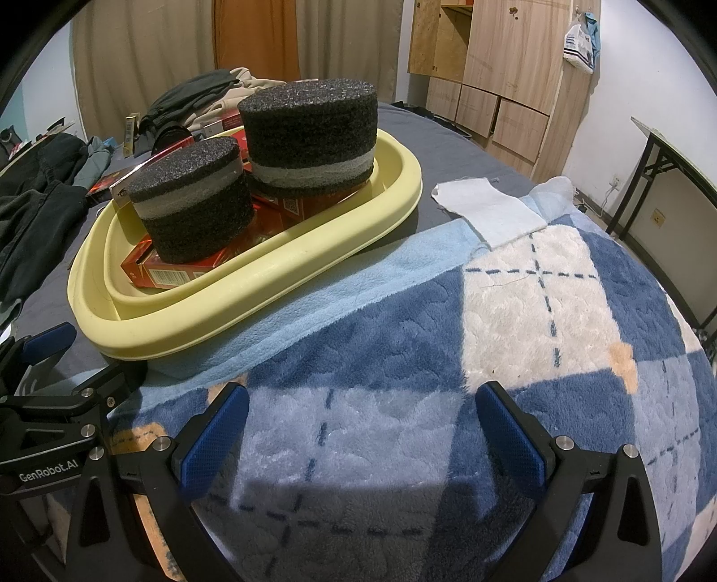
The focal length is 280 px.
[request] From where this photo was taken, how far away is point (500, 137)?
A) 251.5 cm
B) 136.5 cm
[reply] B
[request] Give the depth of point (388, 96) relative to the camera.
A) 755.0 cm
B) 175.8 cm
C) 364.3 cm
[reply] B
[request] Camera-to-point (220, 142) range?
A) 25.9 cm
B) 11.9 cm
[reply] B
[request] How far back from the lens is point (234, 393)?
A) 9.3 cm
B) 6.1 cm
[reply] A
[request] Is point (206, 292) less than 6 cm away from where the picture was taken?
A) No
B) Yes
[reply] A
